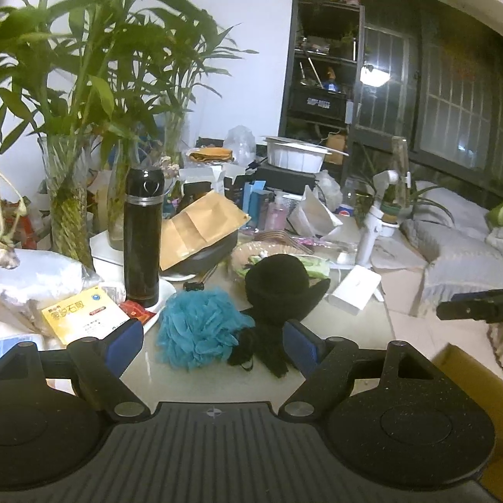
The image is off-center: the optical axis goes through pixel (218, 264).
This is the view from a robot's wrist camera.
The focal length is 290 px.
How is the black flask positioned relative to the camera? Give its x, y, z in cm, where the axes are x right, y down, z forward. (-10.9, -3.4, 44.3)
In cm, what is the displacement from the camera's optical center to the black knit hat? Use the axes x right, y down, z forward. (11.9, 5.2, 47.3)
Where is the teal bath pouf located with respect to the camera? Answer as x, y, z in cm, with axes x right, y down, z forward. (-1.8, 8.9, 36.0)
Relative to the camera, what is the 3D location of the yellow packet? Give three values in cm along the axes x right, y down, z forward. (-19.1, 8.5, 38.5)
